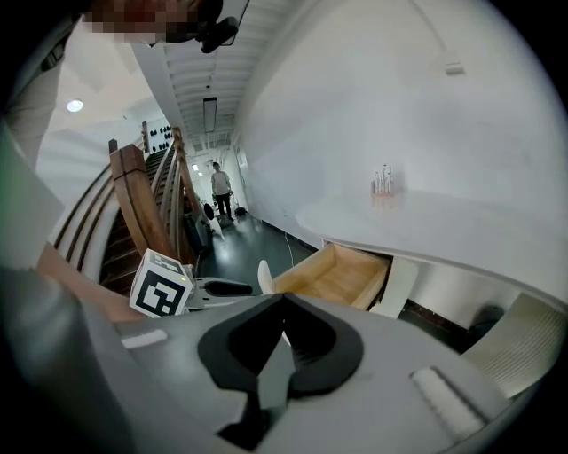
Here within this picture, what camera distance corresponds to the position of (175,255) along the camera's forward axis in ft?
2.413

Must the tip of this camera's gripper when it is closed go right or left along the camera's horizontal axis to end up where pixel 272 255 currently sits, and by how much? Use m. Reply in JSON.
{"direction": "left", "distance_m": 0.148}

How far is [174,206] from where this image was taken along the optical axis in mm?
1212

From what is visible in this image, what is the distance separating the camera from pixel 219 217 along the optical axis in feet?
11.838

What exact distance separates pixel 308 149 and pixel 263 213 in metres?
1.966

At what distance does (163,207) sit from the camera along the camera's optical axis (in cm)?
93.5

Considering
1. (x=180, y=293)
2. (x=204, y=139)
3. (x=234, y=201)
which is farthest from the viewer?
(x=234, y=201)

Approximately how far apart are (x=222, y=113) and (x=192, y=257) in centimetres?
296.8

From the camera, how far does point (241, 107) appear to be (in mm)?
2007

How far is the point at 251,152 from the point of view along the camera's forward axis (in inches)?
90.94

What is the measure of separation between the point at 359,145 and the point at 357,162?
10.8cm

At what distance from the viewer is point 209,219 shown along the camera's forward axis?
361.5 cm

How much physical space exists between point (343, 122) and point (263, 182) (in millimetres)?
1770

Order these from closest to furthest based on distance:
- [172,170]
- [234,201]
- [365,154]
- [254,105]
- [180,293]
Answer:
[180,293] → [365,154] → [172,170] → [254,105] → [234,201]

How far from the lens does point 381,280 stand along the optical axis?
0.323m

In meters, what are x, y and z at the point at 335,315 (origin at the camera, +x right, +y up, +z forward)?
(0.029, -0.051, 0.067)

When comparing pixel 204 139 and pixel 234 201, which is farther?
pixel 234 201

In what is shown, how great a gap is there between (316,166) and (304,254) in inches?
40.67

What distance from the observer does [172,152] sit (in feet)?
4.988

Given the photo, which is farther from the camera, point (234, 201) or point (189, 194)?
point (234, 201)

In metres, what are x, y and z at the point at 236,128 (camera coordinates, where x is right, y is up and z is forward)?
(-1.134, 2.358, 2.641)

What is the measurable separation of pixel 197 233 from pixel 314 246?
1.719 meters

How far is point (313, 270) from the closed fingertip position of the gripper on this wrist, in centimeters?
40.0

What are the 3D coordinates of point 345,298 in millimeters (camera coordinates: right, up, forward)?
(196, -228, 380)

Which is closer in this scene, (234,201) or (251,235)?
(251,235)

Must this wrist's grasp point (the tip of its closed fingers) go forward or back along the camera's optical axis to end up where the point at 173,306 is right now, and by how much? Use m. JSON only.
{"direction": "forward", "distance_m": 0.023}

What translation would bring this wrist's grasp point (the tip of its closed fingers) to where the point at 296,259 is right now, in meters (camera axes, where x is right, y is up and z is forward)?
(0.156, -0.330, 1.481)
